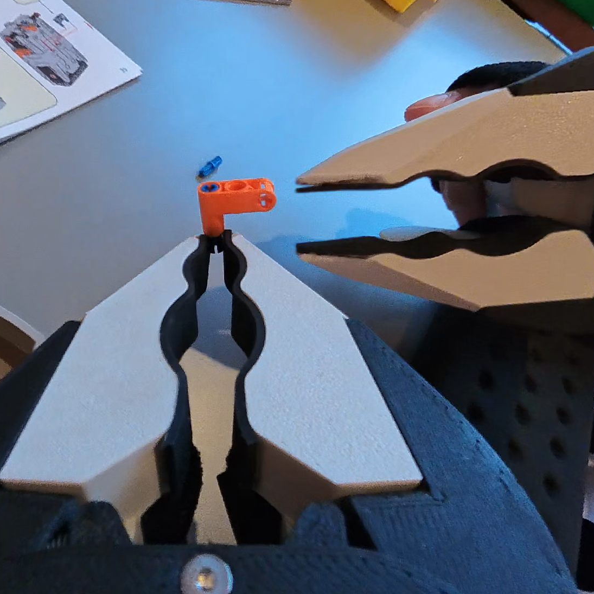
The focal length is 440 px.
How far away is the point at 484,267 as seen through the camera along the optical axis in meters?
0.155

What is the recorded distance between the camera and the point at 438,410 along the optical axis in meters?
0.082

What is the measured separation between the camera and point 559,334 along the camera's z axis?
0.942ft

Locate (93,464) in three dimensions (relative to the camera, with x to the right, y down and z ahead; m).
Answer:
(-0.032, 0.026, 0.063)

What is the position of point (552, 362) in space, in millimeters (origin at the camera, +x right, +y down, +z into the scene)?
(135, 35, 272)

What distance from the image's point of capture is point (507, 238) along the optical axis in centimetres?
16.4

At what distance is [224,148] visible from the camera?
0.810ft

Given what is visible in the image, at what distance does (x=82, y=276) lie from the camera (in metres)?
0.173

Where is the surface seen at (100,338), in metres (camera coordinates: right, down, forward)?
(-0.042, 0.008, 0.086)

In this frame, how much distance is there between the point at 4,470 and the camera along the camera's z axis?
6.0 cm

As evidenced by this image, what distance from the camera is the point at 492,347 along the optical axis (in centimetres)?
25.3

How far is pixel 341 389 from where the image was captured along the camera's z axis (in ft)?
0.271
